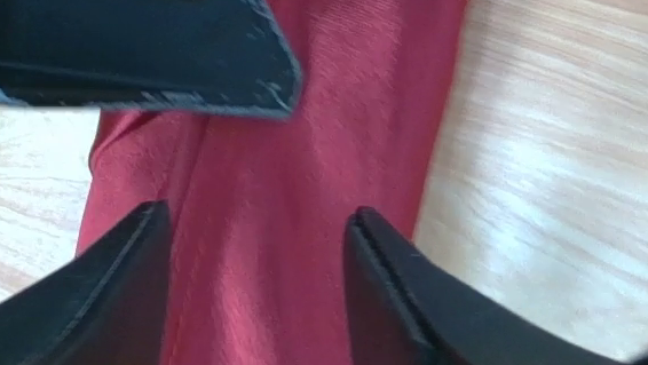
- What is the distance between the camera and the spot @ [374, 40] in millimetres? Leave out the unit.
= 178
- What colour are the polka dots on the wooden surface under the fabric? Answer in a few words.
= It has wood grain, not dots
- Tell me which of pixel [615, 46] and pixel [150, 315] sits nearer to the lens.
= pixel [150, 315]
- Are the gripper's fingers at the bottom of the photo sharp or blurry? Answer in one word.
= Blurry
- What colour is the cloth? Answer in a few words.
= Dark red
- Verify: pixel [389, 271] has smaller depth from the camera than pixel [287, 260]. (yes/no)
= Yes.
